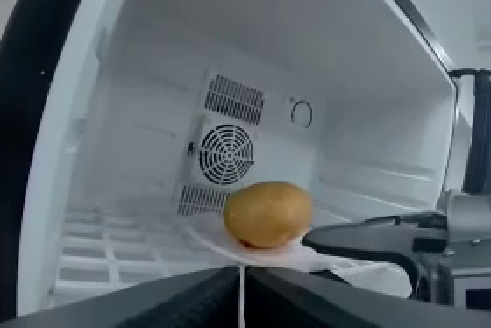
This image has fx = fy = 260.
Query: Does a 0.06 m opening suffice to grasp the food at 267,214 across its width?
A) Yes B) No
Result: B
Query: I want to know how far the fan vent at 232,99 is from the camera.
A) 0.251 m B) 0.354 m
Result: B
